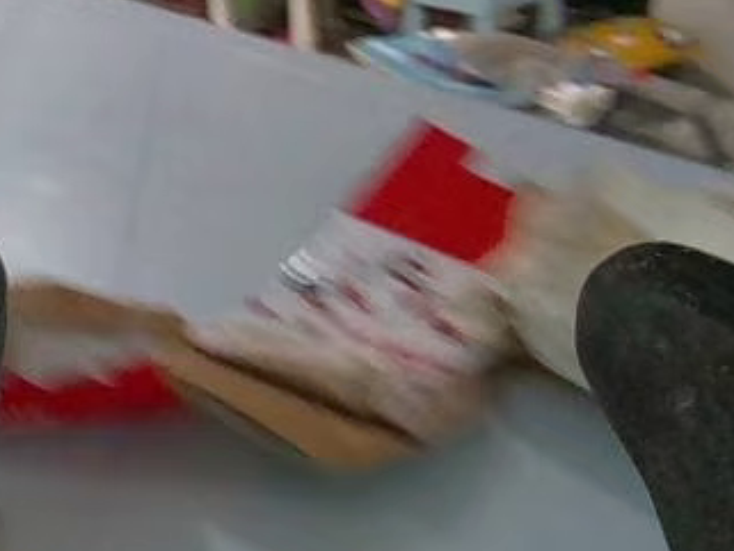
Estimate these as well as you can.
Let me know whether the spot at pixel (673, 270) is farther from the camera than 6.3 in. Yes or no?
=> No
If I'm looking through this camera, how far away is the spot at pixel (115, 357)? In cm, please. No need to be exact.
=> 26 cm
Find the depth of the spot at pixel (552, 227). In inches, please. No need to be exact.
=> 11 in
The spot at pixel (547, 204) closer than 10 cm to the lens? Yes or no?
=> No
